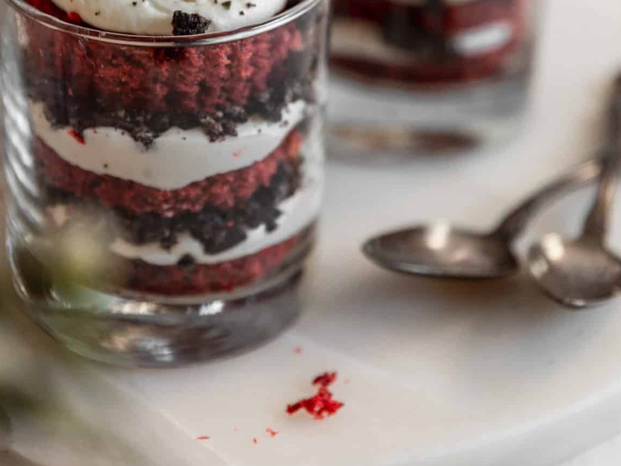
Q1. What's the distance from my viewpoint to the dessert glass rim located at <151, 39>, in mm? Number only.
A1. 429

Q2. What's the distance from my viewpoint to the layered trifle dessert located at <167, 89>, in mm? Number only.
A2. 434

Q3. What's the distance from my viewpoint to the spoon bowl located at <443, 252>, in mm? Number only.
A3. 501

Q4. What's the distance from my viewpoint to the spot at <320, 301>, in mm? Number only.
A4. 498

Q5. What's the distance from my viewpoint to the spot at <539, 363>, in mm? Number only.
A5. 473

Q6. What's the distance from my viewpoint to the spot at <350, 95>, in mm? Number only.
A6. 570

